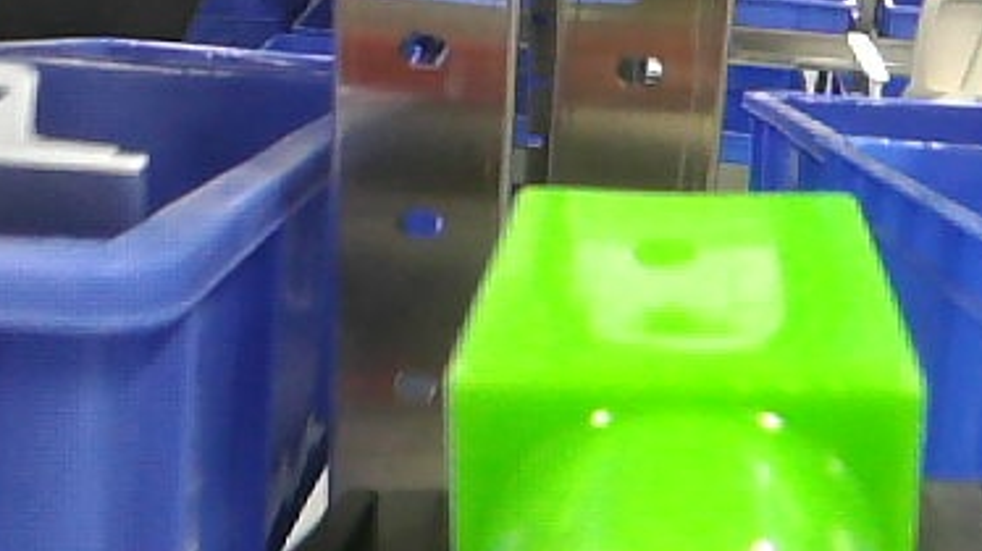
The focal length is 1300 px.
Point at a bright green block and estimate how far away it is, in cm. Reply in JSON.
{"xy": [689, 389], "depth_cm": 8.9}
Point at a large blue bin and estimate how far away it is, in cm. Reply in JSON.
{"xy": [93, 415], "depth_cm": 26.0}
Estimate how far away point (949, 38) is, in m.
2.84
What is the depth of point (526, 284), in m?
0.10
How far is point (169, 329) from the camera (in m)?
0.27
